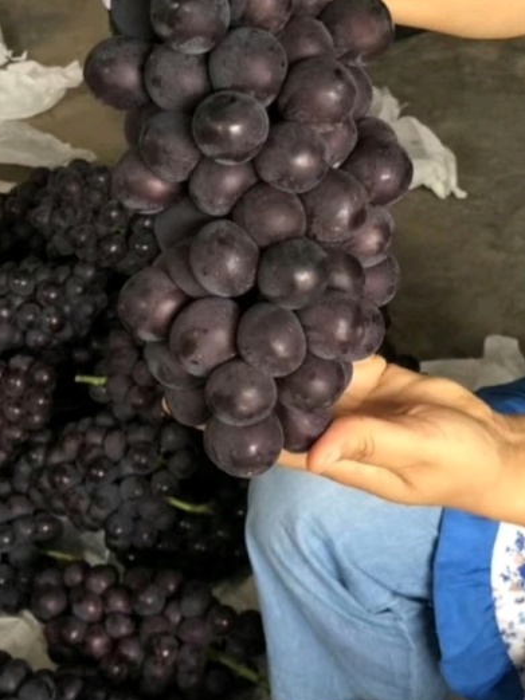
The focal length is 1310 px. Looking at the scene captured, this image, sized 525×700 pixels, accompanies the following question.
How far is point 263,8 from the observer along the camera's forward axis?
85cm

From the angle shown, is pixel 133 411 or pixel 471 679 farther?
pixel 133 411

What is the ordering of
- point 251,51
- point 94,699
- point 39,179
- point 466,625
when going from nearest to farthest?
point 251,51, point 466,625, point 94,699, point 39,179

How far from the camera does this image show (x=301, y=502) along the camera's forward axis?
1293 millimetres

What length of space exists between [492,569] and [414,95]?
1713 mm

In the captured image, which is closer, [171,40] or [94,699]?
[171,40]

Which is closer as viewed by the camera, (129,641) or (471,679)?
(471,679)

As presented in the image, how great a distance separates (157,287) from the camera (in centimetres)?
90

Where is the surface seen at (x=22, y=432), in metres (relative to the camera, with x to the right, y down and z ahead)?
(-0.33, 0.11, 1.83)

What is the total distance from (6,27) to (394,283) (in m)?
2.32

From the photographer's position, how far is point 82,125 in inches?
107

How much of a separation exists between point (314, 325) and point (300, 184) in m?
0.10

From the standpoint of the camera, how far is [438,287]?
7.62 ft

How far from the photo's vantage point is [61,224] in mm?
1984

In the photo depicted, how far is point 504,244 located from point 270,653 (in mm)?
1175

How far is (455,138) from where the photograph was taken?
2681mm

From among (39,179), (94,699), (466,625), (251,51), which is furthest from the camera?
(39,179)

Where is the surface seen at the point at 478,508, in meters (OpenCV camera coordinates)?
(0.17, 0.12, 1.03)

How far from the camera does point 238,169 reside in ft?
2.79

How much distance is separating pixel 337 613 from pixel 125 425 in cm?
51

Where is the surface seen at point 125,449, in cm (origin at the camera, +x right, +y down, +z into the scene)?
(-18, 13, 174)

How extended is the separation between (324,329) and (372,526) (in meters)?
0.45

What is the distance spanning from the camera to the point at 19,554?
5.84 ft
